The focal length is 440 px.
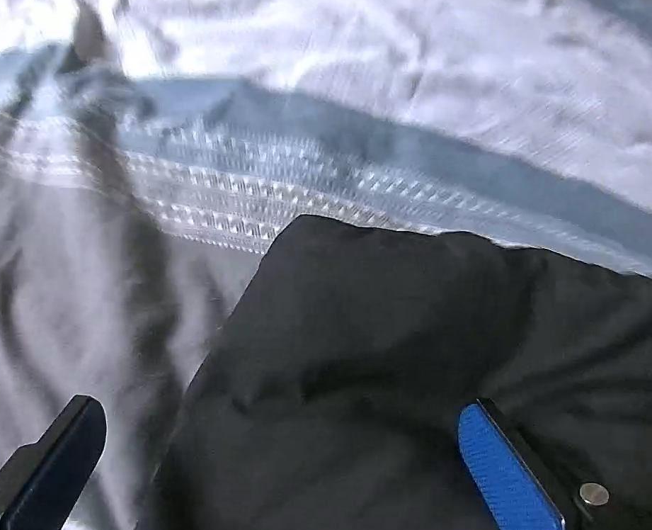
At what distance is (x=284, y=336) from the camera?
145 millimetres

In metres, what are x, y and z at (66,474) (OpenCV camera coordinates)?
(-0.059, 0.048, 0.079)

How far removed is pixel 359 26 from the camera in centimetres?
29.4

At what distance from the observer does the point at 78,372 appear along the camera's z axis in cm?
16.2

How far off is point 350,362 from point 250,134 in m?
0.147

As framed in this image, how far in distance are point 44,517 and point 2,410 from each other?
122 mm

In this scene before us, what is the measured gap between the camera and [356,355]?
0.473ft

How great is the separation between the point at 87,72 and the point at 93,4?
4.13 inches

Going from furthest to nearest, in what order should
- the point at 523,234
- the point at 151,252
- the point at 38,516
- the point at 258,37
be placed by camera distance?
the point at 258,37 → the point at 523,234 → the point at 151,252 → the point at 38,516

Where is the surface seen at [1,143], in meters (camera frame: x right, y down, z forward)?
(-0.203, -0.080, 0.212)

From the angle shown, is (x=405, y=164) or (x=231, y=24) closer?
(x=405, y=164)

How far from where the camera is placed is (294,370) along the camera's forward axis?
0.141 meters

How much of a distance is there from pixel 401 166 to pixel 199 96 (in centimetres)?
12.8

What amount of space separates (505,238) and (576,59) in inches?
9.46

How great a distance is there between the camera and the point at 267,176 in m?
0.222

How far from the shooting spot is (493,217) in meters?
0.228

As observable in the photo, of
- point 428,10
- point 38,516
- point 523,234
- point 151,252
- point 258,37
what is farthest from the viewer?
point 428,10

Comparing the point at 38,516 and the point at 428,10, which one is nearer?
the point at 38,516

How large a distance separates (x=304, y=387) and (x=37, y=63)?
0.979 feet

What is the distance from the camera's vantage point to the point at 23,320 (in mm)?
169

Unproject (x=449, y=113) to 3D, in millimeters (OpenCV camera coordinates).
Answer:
(81, -97, 261)

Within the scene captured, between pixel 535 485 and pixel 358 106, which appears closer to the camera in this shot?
pixel 535 485

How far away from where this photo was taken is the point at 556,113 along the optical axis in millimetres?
279
